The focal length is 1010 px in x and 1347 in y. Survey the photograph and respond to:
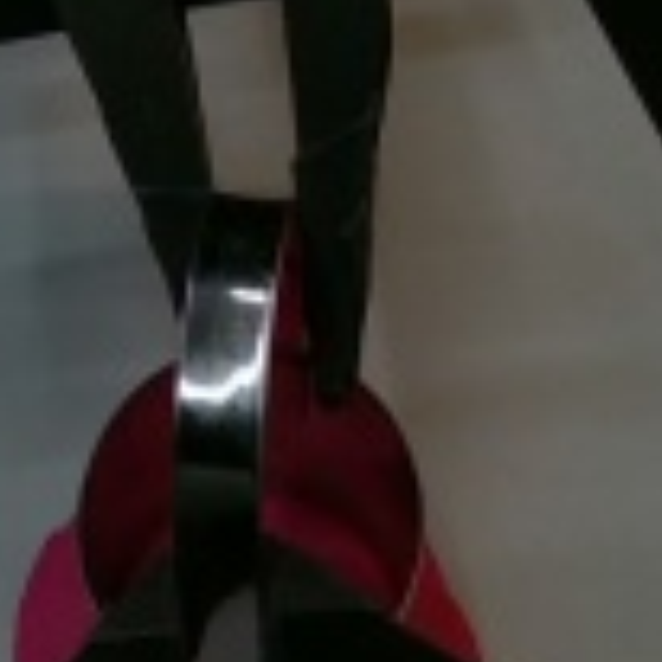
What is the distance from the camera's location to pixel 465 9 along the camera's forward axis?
0.966ft

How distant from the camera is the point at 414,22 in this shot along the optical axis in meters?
0.290

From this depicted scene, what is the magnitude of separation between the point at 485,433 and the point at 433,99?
8.5 cm

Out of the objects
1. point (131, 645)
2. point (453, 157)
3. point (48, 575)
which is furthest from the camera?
point (453, 157)

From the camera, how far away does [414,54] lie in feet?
0.925

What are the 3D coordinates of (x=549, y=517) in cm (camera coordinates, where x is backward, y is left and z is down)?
(-20.2, -4.2, 2.8)

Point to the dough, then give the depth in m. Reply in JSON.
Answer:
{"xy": [54, 633], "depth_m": 0.174}

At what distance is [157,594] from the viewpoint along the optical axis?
0.405 feet

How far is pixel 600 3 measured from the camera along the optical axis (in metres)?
0.299

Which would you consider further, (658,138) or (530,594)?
(658,138)

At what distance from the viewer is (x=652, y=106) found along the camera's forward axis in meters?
0.274

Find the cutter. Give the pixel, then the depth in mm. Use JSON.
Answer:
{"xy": [234, 343], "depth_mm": 124}

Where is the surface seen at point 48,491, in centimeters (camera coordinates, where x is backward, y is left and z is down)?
(-19.9, 5.8, 2.4)

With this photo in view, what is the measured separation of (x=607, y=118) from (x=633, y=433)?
7.9 cm

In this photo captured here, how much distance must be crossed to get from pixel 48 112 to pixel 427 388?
0.118 metres

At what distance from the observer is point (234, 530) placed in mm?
124

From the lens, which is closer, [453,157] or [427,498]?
[427,498]

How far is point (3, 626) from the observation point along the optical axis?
18.1 centimetres
